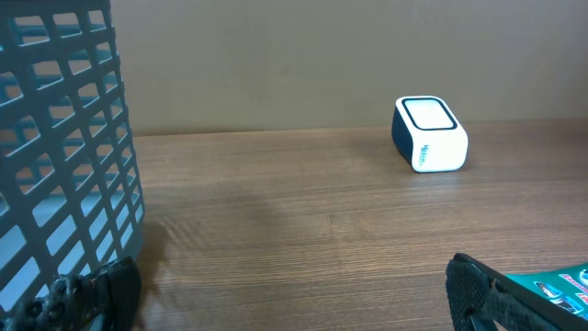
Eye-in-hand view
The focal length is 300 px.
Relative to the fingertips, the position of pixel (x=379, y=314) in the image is lower.
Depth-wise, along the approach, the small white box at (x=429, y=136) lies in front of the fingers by 35.3 centimeters.
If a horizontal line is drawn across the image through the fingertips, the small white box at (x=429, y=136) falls above it.
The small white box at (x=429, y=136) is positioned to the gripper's right.
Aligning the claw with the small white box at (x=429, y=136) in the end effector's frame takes 20.1 centimeters to the right and 8.5 centimeters down.
